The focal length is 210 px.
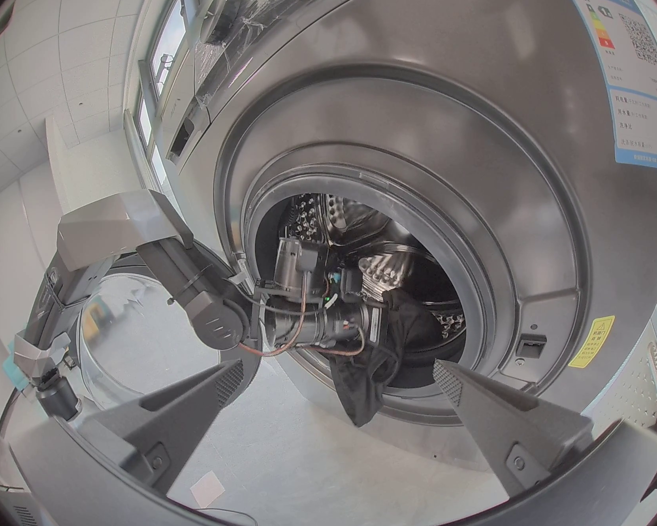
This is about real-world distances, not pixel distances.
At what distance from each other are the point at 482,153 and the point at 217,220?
33.1 cm

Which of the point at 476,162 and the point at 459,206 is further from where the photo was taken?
the point at 459,206

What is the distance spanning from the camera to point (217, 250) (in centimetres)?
35.3

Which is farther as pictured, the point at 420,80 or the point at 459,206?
the point at 459,206

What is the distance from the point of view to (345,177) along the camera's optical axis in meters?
0.14

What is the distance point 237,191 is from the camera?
0.763 feet

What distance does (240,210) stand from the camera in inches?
9.91

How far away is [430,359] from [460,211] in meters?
0.24

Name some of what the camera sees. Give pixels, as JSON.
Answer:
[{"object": "garment", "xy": [371, 374]}]

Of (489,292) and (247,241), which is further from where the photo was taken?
(247,241)

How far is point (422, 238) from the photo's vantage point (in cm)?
12.7

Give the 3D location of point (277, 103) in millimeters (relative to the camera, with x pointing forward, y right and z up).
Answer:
(134, -41, 126)

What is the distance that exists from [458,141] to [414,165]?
30 millimetres

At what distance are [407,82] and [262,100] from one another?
0.12 metres

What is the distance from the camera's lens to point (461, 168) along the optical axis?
94mm

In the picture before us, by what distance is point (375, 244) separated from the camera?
50.7cm

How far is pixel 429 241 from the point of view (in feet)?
0.41

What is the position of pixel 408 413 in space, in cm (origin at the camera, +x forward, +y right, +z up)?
(26.0, 12.2, -23.4)
